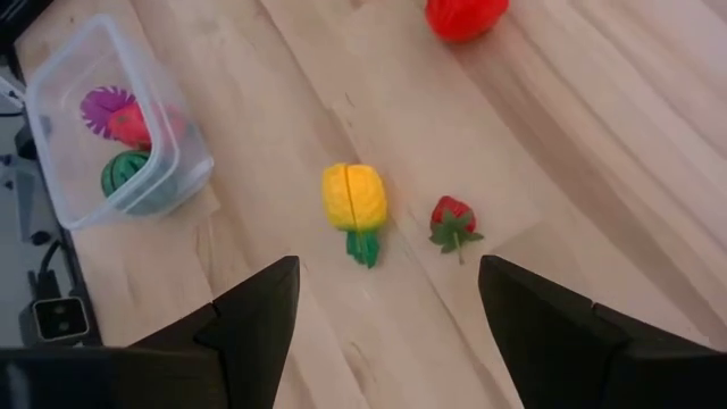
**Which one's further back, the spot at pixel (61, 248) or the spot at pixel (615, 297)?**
spot at pixel (61, 248)

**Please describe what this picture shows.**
A dark two-fingered gripper is positioned over a wood-patterned surface on which small, colourful toys lie, with a clear plastic container holding more toys at the left.

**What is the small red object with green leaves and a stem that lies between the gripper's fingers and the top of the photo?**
A toy strawberry.

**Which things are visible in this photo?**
The photo shows a yellow toy with a green end, a toy strawberry, another red object, a clear plastic container holding colourful toys, a wood-patterned surface and two dark gripper fingers.

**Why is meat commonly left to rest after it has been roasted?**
Resting helps the meat retain its juices when it is carved.

